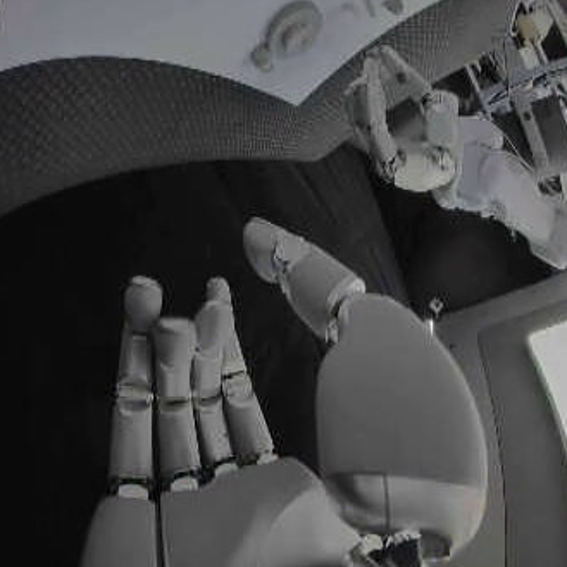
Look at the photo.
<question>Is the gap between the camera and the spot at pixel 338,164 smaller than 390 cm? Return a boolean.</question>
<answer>true</answer>
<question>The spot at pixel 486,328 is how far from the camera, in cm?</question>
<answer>The spot at pixel 486,328 sits about 226.0 cm away.</answer>
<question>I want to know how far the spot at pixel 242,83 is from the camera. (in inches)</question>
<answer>Looks like 9.6 in.</answer>
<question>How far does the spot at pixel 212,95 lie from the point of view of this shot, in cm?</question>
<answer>Maybe 23.5 cm.</answer>
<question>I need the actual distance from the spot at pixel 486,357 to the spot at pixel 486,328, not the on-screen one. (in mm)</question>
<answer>385 mm or so.</answer>
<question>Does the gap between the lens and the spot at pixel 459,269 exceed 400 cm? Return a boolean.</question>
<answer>false</answer>
